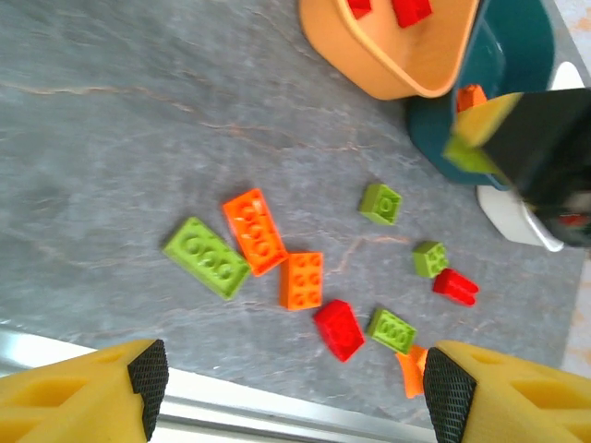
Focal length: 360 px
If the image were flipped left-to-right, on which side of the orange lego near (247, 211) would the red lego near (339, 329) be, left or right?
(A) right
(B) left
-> B
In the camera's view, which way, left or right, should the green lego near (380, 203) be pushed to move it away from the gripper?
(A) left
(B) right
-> B
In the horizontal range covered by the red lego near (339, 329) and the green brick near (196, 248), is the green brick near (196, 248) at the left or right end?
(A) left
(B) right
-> A
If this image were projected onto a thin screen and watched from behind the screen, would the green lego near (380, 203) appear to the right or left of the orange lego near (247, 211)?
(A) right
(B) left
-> B
